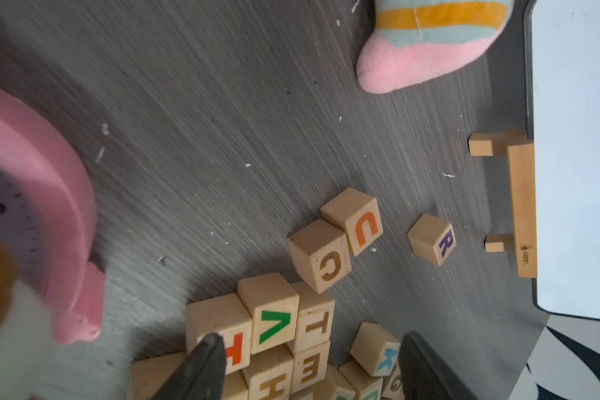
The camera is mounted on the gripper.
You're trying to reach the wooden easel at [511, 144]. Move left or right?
right
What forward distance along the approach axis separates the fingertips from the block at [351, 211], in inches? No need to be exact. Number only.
4
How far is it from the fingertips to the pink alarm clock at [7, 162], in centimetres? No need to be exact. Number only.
10
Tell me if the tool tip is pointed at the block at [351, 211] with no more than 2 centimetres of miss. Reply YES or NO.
NO.
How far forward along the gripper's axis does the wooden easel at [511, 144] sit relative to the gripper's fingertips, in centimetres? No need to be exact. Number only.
18
